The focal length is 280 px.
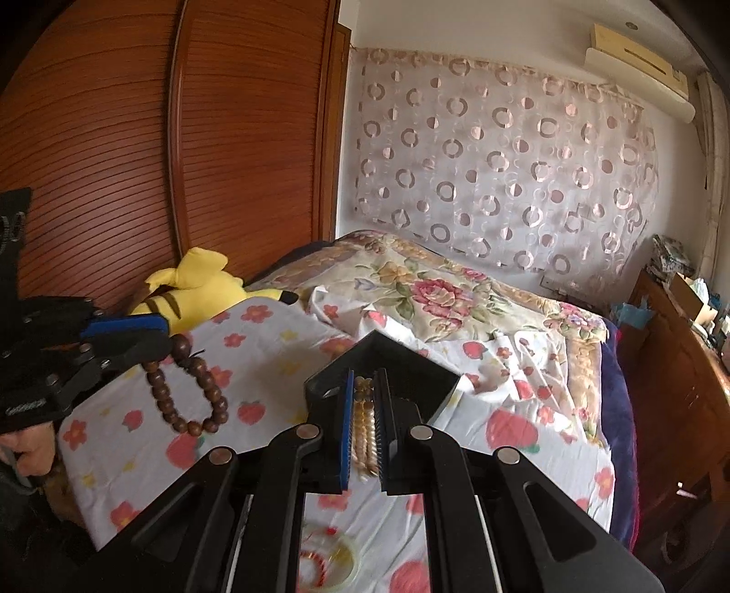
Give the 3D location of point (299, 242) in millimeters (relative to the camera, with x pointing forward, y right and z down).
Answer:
(1282, -305, -306)

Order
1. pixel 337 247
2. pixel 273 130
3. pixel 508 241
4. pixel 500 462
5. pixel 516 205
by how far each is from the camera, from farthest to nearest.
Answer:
pixel 508 241 > pixel 516 205 > pixel 337 247 > pixel 273 130 > pixel 500 462

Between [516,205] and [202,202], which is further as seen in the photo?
[516,205]

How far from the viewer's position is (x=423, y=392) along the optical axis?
329mm

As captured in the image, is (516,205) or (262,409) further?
(516,205)

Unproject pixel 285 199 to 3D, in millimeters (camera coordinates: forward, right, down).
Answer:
(1095, -329, -458)

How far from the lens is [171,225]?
0.713 metres

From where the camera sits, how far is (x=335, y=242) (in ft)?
4.517

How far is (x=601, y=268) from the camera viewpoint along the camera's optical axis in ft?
4.625

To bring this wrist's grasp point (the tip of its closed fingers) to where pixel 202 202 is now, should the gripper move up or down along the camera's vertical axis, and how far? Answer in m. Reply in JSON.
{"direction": "up", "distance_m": 0.378}

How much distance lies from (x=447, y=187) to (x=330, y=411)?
200.4 centimetres

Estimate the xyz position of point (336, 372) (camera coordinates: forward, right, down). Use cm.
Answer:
(32.4, -3.1, 7.7)

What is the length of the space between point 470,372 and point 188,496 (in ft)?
2.552

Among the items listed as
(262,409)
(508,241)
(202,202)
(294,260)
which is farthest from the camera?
(508,241)

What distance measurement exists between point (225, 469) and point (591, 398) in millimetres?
990

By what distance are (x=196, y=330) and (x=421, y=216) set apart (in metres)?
1.876

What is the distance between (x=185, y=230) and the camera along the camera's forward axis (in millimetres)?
734

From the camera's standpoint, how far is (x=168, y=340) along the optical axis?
0.397ft

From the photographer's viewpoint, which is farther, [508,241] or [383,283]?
[508,241]

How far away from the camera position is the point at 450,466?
0.064 metres

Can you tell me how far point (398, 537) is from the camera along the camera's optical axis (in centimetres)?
19.6

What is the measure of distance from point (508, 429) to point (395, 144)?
2.033 m

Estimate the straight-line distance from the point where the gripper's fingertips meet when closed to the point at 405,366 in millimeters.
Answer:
222

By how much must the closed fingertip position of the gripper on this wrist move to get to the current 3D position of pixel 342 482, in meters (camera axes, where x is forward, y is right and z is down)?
(-0.063, -0.007, 0.012)

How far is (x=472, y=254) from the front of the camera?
192.6cm

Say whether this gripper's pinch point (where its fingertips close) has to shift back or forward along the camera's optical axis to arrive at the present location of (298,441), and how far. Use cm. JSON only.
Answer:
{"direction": "back", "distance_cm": 5.6}

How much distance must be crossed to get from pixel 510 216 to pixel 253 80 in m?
1.698
